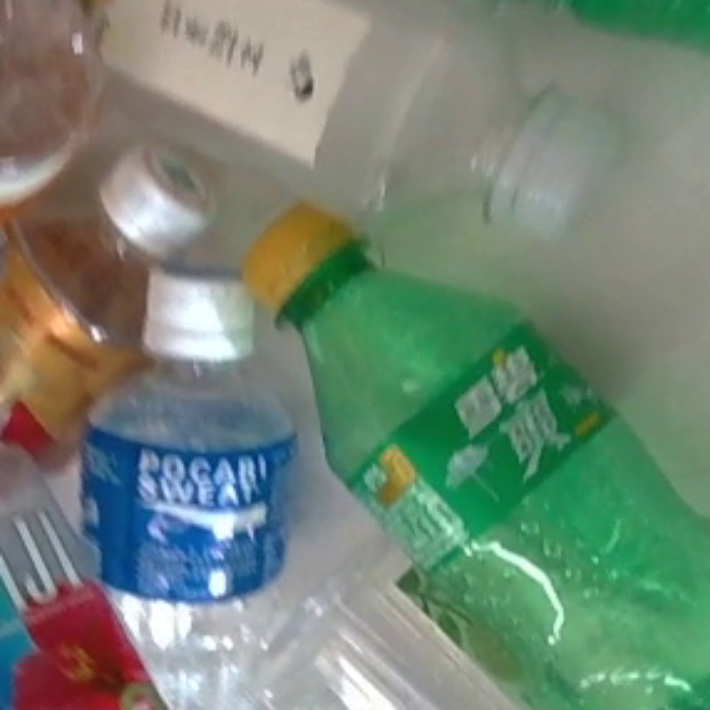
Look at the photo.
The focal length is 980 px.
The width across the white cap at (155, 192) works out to 2.9cm.
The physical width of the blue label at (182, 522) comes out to 5.7cm.
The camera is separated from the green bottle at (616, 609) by 21.6cm.
